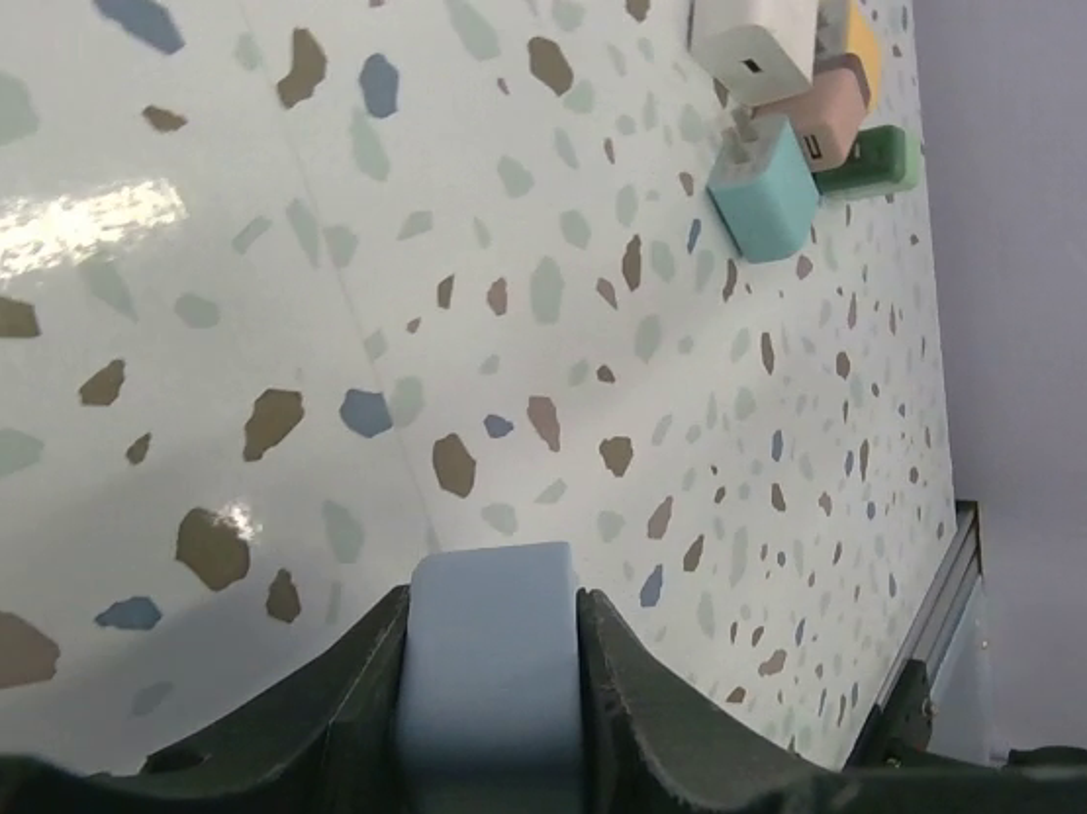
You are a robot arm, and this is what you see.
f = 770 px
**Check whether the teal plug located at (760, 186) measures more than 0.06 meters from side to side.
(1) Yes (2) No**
(2) No

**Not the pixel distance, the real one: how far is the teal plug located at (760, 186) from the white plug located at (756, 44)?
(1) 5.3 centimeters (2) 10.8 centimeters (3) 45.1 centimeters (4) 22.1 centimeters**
(1) 5.3 centimeters

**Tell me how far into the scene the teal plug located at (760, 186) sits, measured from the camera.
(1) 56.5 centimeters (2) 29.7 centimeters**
(2) 29.7 centimeters

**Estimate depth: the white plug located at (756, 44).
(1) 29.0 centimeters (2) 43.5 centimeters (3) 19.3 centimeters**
(1) 29.0 centimeters

